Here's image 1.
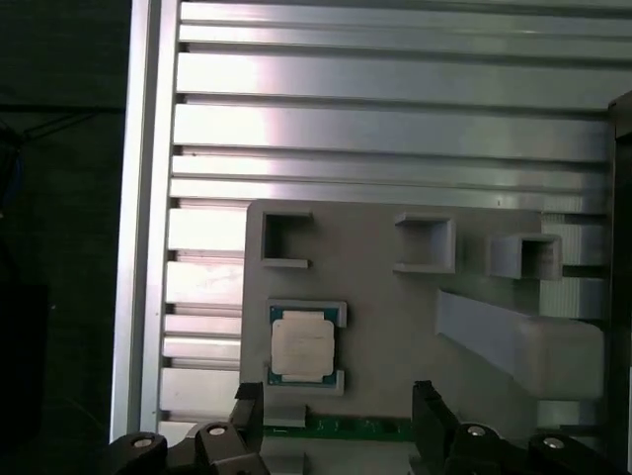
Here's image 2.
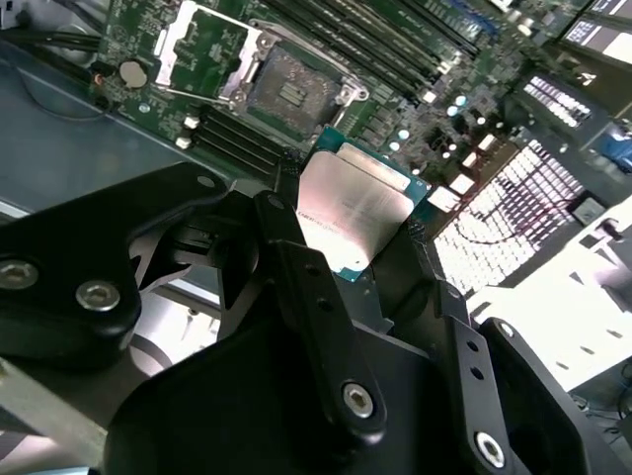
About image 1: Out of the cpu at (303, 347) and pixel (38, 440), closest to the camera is the cpu at (303, 347).
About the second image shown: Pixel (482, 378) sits 83 mm from the camera.
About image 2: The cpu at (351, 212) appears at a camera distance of 144 mm.
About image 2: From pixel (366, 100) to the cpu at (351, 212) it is 195 mm.
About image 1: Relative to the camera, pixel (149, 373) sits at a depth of 291 mm.
